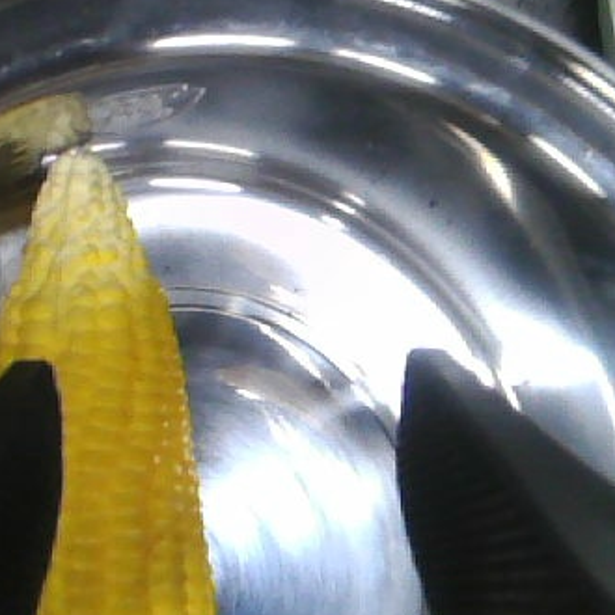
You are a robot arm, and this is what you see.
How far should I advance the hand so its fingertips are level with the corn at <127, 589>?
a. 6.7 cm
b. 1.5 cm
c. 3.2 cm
c. 3.2 cm
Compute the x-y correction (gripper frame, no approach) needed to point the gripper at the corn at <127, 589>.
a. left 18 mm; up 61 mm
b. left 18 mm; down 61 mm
b. left 18 mm; down 61 mm
